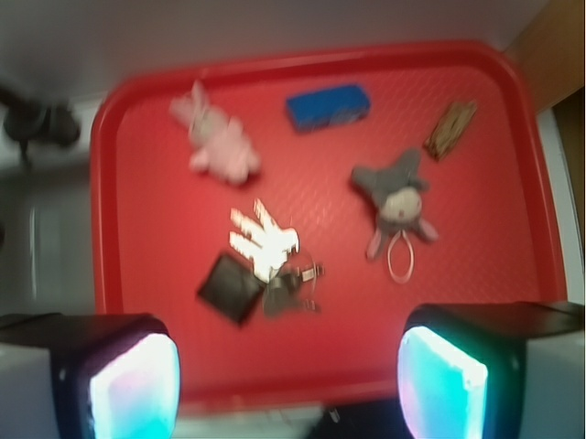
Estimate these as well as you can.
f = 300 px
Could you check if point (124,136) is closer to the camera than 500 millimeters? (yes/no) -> Yes.
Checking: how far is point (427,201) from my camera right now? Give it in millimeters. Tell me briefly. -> Around 272 millimeters.
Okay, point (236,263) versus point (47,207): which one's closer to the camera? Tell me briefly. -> Should be point (236,263).
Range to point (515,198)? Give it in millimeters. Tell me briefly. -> About 269 millimeters from the camera.
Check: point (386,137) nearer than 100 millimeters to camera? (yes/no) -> No.
